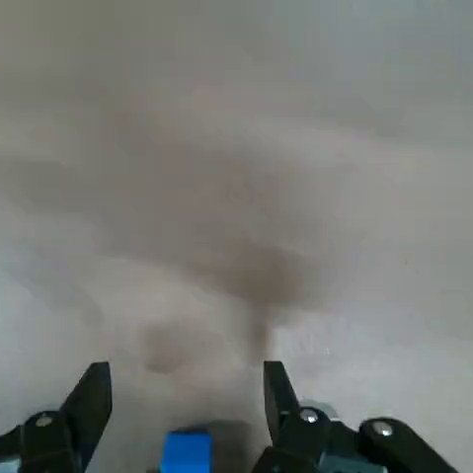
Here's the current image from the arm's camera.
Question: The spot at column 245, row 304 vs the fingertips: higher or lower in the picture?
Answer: higher

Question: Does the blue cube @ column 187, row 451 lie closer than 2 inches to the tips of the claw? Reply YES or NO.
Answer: YES

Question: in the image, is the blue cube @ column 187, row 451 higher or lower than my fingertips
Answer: lower

